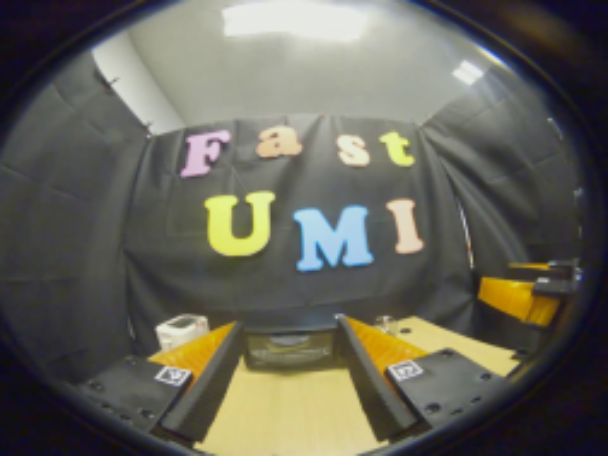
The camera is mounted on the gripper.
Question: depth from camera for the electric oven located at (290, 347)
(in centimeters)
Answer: 48.4 cm

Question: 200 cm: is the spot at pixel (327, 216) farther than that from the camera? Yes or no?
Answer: no

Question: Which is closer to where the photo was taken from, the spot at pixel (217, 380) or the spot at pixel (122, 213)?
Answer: the spot at pixel (217, 380)

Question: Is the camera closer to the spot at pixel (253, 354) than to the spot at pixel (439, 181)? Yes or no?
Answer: yes

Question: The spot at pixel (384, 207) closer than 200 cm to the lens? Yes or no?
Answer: yes

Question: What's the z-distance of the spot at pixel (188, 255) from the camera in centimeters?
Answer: 89.9 cm

